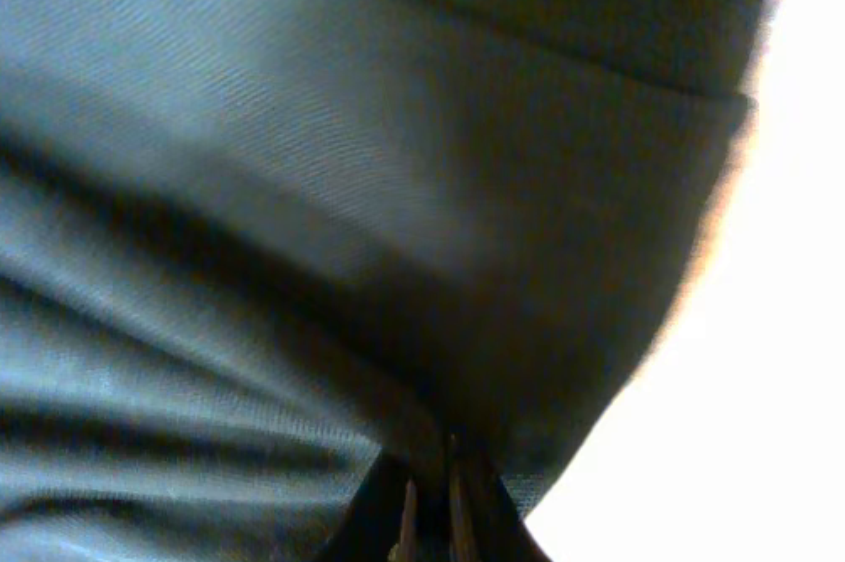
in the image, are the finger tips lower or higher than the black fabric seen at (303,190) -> Lower.
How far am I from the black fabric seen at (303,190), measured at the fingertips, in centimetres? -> 5 cm.
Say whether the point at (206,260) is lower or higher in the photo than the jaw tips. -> Higher.
